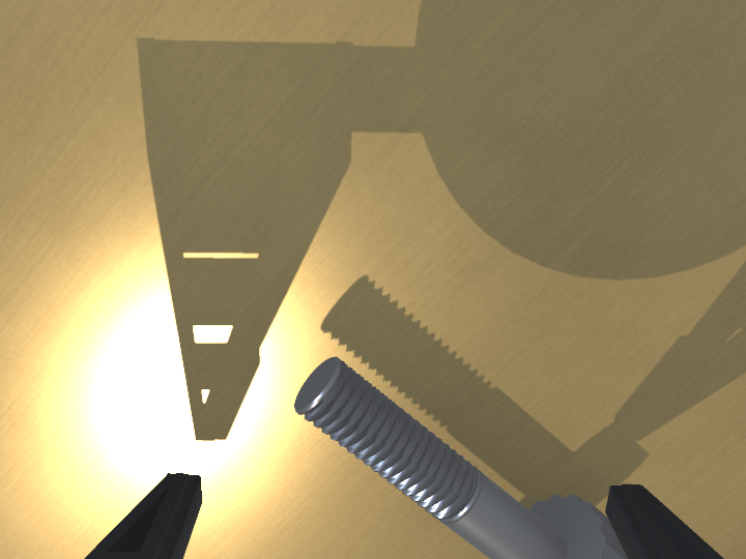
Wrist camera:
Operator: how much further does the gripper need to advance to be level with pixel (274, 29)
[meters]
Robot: About 0.010 meters, forward only.
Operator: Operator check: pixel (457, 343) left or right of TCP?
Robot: Looks like right.
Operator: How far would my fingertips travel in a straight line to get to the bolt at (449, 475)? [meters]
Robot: It measures 0.013 meters.
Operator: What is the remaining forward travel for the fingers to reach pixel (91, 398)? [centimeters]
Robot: That'd be 1.0 centimeters.
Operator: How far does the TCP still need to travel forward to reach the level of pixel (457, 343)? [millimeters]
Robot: Around 11 millimeters forward.
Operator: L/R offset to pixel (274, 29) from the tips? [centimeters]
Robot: 2.2 centimeters left, more or less.
